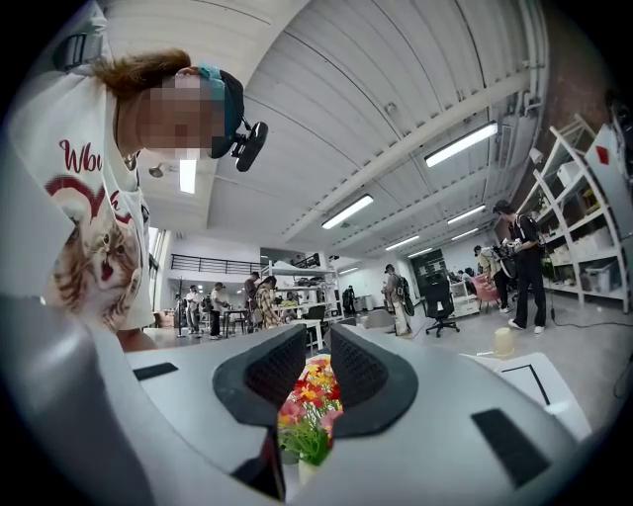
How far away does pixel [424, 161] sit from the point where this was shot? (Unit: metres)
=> 2.06 metres
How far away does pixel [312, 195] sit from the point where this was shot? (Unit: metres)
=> 2.72 metres
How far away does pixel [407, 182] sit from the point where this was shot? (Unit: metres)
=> 2.57 metres
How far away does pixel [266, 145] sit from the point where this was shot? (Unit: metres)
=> 1.64 metres
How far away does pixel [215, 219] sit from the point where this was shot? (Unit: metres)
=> 2.88 metres
